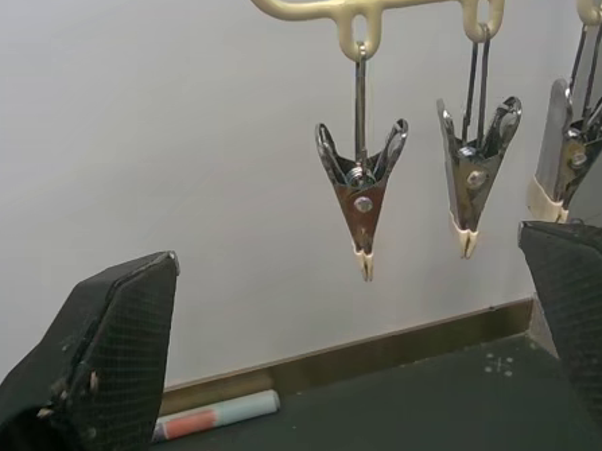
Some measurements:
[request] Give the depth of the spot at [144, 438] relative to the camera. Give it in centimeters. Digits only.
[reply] 8.2
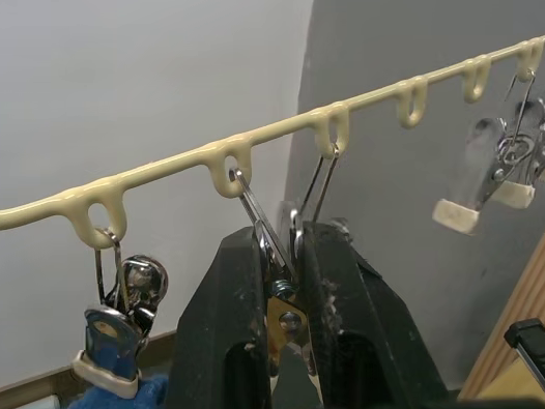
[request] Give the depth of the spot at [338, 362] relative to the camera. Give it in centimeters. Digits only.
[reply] 6.6
